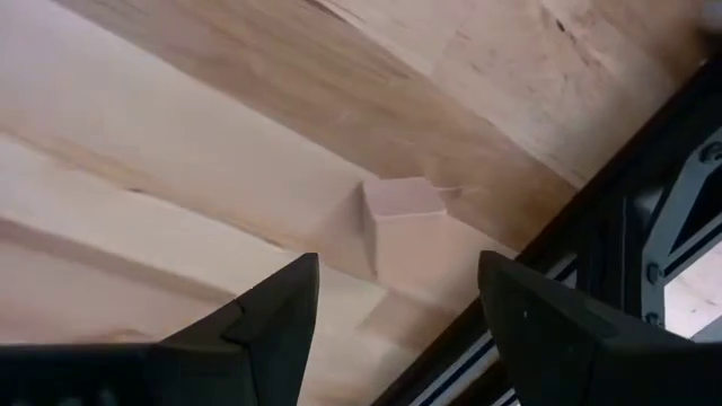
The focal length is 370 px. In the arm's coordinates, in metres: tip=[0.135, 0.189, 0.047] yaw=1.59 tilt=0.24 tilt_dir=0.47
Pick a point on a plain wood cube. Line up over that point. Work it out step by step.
Plain wood cube: at (404, 220)
Where the gripper would land: (378, 171)
Error right in the picture ≈ 0.008 m
Error up in the picture ≈ -0.008 m
Picture right, in the arm's axes = (cos(yaw), sin(yaw)) = (cos(1.59), sin(1.59)) = (-0.019, 1.000)
Picture up, in the arm's axes = (-sin(yaw), cos(yaw)) = (-1.000, -0.019)
Move = error right × picture right + error up × picture up = 0.008 × (-0.019, 1.000) + (-0.008) × (-1.000, -0.019) = (0.008, 0.008) m
Target = tip + move = (0.135, 0.189) + (0.008, 0.008) = (0.143, 0.197) m
Length of the move = √(0.008² + 0.008²) = 0.011 m
Lined up before moving (within 0.02 m)? 0.011 < 0.02, so yes
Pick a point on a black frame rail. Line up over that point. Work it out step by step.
Black frame rail: at (632, 259)
Where the gripper would land: (378, 171)
Error right in the picture ≈ 0.099 m
Error up in the picture ≈ -0.024 m
Picture right, in the arm's axes = (cos(yaw), sin(yaw)) = (cos(1.59), sin(1.59)) = (-0.019, 1.000)
Picture up, in the arm's axes = (-sin(yaw), cos(yaw)) = (-1.000, -0.019)
Move = error right × picture right + error up × picture up = 0.099 × (-0.019, 1.000) + (-0.024) × (-1.000, -0.019) = (0.022, 0.099) m
Target = tip + move = (0.135, 0.189) + (0.022, 0.099) = (0.157, 0.288) m
Length of the move = √(0.022² + 0.099²) = 0.101 m
Lined up before moving (within 0.02 m)? 0.101 ≥ 0.02, so no
